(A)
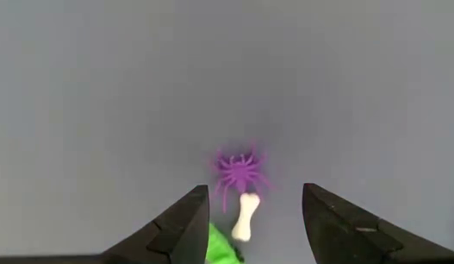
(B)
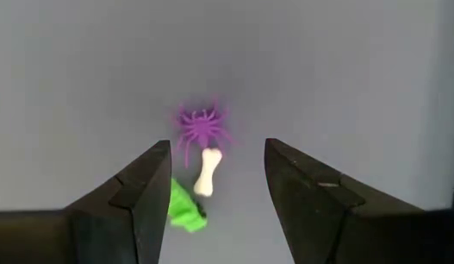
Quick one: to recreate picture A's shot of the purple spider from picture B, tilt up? Yes.
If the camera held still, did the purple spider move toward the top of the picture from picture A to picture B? Yes.
